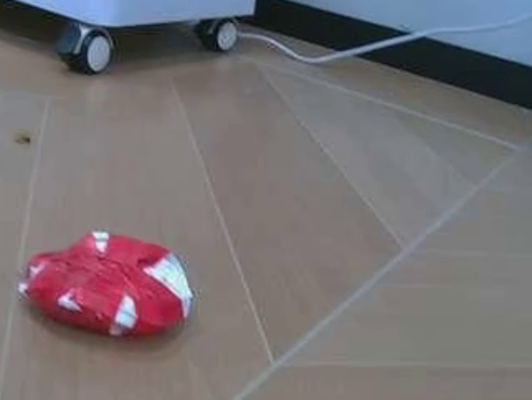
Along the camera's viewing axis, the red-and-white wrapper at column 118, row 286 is 33.8 centimetres out.
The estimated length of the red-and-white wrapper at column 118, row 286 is 9.1 centimetres.
